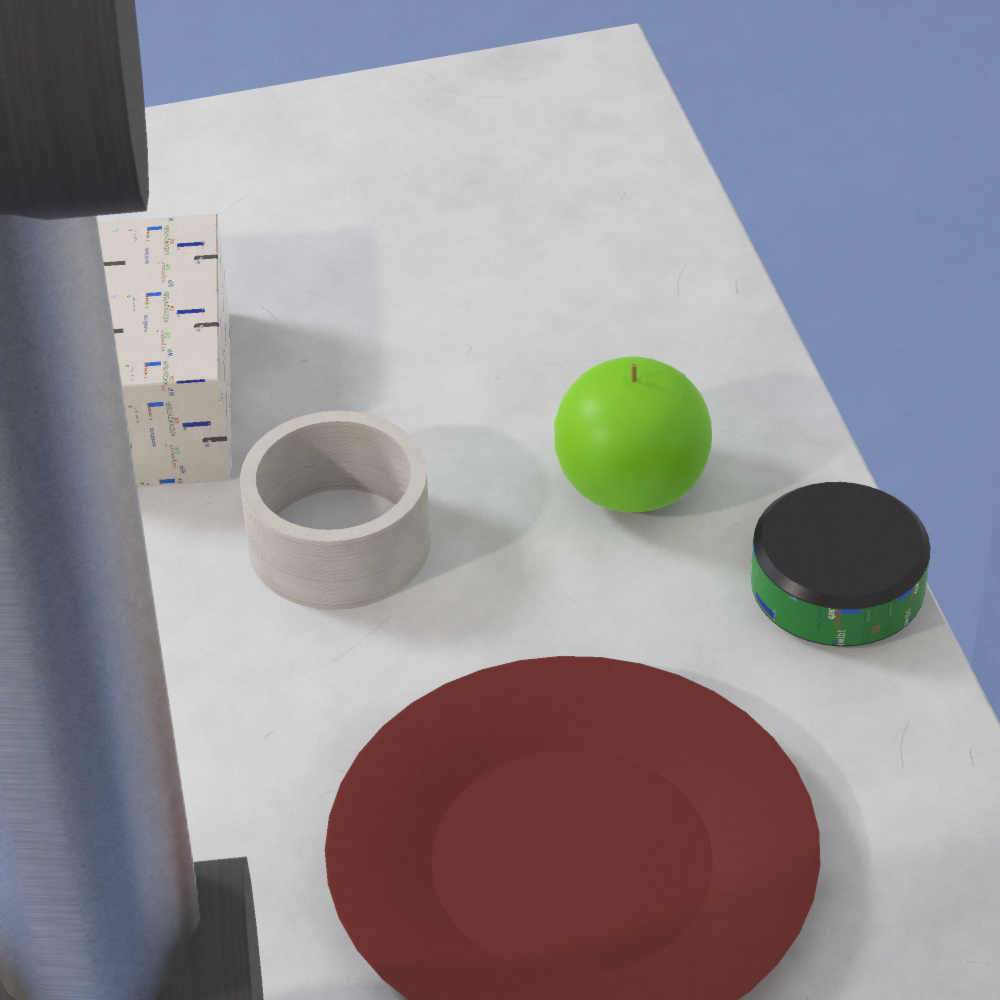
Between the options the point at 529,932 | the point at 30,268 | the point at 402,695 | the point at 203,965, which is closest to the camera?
the point at 30,268

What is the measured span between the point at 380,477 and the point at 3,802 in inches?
19.18

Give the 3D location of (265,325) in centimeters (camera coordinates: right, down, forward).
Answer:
(-12.8, -9.5, 148.0)

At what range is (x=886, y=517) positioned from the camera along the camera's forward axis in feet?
4.320

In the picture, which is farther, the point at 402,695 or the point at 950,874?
the point at 402,695

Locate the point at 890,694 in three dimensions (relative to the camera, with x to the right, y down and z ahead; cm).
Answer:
(18.4, 9.2, 128.3)

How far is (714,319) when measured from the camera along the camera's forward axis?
147.5 centimetres

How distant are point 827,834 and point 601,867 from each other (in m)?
0.104

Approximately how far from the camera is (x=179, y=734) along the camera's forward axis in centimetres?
127.5

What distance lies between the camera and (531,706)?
1.267 meters

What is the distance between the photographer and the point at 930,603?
132.4 centimetres

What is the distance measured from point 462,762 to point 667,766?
0.309 ft

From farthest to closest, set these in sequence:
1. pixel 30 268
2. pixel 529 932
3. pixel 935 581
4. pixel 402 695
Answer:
pixel 935 581 → pixel 402 695 → pixel 529 932 → pixel 30 268

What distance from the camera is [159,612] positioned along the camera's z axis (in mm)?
1330

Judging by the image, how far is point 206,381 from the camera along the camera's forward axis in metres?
1.346

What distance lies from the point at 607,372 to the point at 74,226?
57.4 centimetres

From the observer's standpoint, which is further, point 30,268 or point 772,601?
point 772,601

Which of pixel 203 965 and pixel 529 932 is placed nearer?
pixel 203 965

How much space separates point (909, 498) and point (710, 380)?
1.240 m

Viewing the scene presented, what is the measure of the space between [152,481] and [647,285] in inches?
11.82

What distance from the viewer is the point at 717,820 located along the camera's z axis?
1.224 m

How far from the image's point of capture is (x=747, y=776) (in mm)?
1233

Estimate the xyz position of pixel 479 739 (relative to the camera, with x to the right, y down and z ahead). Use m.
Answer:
(-0.009, 0.111, 1.256)
